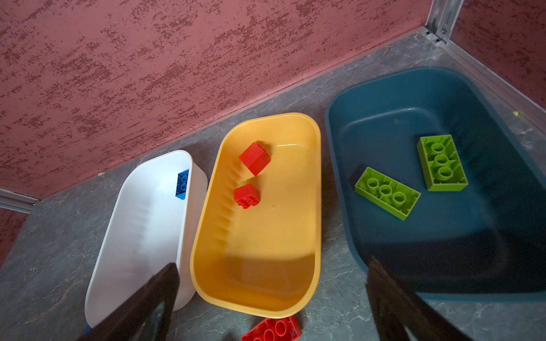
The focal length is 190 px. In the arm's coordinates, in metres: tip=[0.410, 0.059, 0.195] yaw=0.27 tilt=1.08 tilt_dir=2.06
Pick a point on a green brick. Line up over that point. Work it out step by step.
Green brick: pixel (382, 189)
Where the gripper would land: (314, 285)
Offset right in the image ≈ 0.090 m
Offset up in the image ≈ 0.097 m
Image right, in the arm's axes = (cos(yaw), sin(yaw)) = (cos(0.27), sin(0.27)) = (0.964, 0.267)
Image up, in the arm's axes = (-sin(yaw), cos(yaw)) = (-0.267, 0.964)
Move = offset right * image right + offset up * image up = 0.090 * (0.964, 0.267) + 0.097 * (-0.267, 0.964) = (0.061, 0.118) m
New position = tip + move = (0.410, 0.059) + (0.061, 0.118) = (0.471, 0.177) m
Length of the move = sqrt(0.061^2 + 0.118^2) = 0.133 m
Lined up before moving (within 0.02 m)? 0.133 >= 0.02, so no
